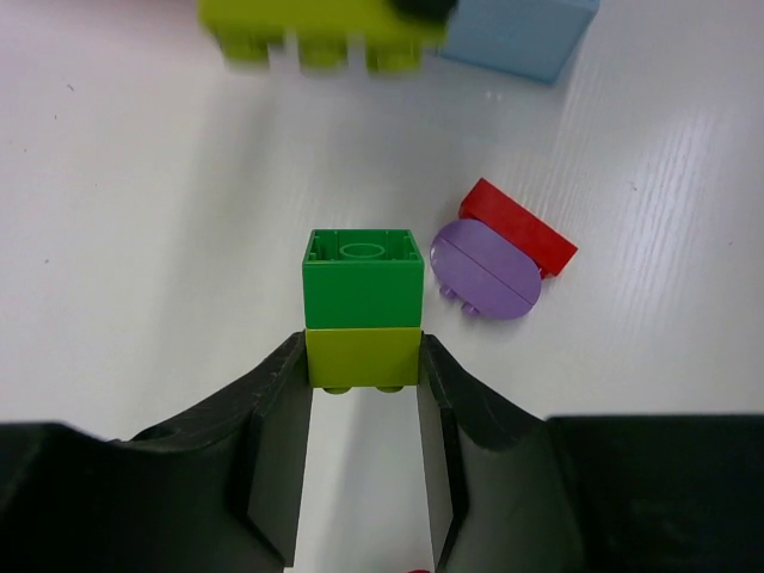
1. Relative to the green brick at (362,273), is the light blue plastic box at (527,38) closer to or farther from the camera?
farther
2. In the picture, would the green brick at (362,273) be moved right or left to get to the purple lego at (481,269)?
right
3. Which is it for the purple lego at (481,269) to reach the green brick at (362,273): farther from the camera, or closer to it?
closer
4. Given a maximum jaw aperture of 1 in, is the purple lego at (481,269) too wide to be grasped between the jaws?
yes
